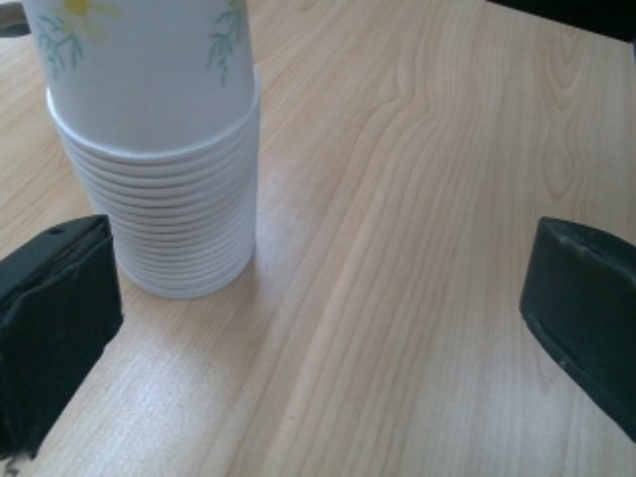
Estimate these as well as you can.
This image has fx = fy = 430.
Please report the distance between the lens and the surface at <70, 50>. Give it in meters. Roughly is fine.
0.10 meters.
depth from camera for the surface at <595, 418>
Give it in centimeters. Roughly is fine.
21 centimeters.
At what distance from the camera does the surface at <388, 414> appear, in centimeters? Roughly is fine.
19 centimeters.
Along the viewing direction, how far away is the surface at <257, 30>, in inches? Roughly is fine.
14 inches.
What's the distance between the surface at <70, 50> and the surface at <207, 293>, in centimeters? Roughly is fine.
13 centimeters.
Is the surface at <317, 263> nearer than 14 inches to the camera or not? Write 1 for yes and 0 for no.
1
